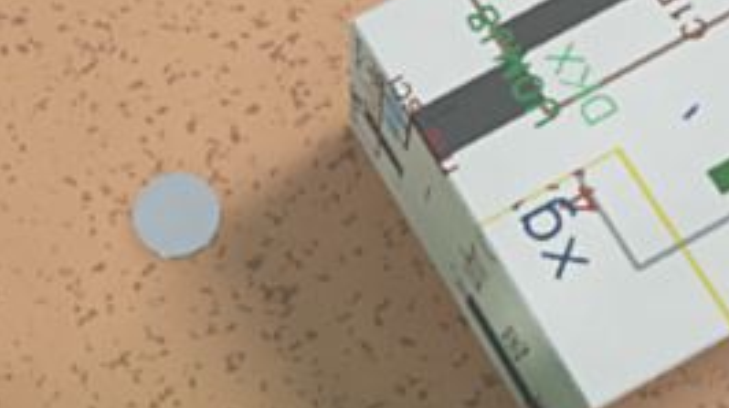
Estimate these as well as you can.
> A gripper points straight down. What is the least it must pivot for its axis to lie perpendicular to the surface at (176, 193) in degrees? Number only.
0
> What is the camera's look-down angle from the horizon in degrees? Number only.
74
